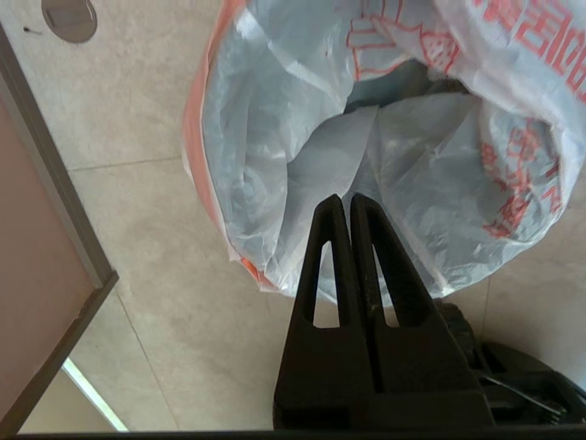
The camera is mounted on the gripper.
In this image, which is closer: the point at (486, 72) or the point at (312, 18)?
Answer:
The point at (486, 72).
Compare the depth of the point at (213, 130) and the point at (4, 117); which is closer to the camera?
Answer:
The point at (213, 130).
Camera-to-point at (103, 326) range? Give it in inches. Roughly is fine.
Answer:
27 inches.
camera distance: the point at (152, 388) less than the point at (371, 176)? Write 1 for yes and 0 for no.
Answer:
0
Find the distance between the point at (103, 326) and the point at (371, 176). Give it in inches. Roughly is fine.
Answer:
22 inches.
need distance the point at (213, 130) to the point at (4, 117)
Give it in inches. Roughly is fine.
Answer:
15 inches.
